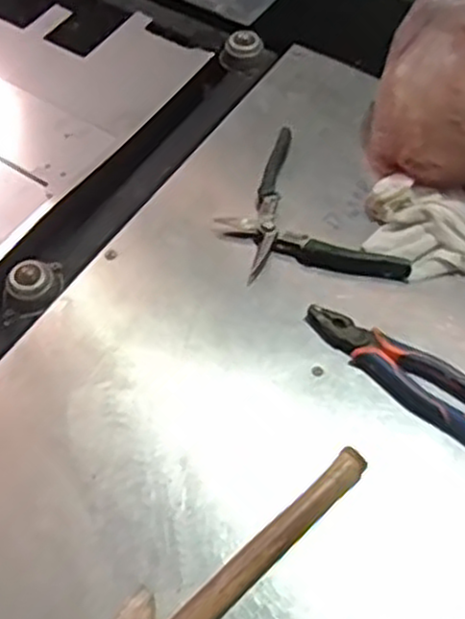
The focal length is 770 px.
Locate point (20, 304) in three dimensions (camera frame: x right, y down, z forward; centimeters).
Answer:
(-21.8, -0.5, 77.9)

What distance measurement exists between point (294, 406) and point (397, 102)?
354 mm

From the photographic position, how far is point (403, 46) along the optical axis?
31.82 inches

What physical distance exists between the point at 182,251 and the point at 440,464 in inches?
12.66

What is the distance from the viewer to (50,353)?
2.378 ft

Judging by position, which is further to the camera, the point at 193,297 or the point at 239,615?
the point at 193,297

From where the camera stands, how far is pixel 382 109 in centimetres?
84.6

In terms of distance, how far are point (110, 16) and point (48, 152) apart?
0.288 m

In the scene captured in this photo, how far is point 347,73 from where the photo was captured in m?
0.912

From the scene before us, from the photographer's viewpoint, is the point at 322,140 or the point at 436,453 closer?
the point at 436,453

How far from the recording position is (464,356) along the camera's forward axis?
2.395 feet

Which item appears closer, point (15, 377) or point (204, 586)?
point (204, 586)

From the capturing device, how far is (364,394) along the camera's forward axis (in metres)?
0.719

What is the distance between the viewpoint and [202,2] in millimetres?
1006

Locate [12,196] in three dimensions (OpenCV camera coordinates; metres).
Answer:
(-0.239, -0.123, 0.813)

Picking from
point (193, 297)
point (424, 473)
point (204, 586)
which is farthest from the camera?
point (193, 297)

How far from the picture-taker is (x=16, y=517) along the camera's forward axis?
25.65 inches

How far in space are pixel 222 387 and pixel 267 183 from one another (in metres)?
0.234

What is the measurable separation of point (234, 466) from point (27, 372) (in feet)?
0.686

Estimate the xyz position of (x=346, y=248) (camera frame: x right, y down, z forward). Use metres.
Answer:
(0.116, -0.064, 0.792)

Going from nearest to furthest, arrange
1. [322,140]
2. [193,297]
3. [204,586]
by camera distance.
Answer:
[204,586]
[193,297]
[322,140]

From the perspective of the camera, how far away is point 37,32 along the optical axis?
3.125 feet

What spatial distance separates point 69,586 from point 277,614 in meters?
0.168
